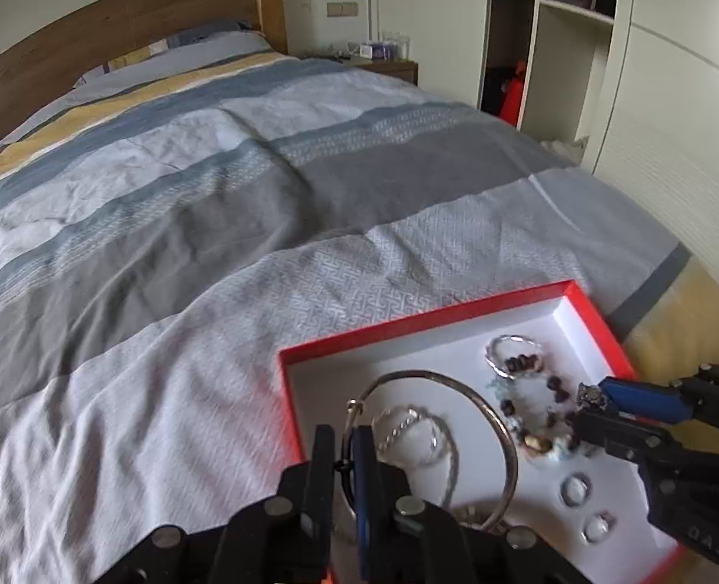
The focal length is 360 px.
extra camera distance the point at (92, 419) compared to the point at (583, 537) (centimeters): 4.5
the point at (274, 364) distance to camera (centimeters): 22.0
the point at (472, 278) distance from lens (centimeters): 26.8
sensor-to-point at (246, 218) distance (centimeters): 32.8
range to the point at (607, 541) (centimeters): 14.0
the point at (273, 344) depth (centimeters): 22.9
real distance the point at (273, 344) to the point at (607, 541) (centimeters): 25.3
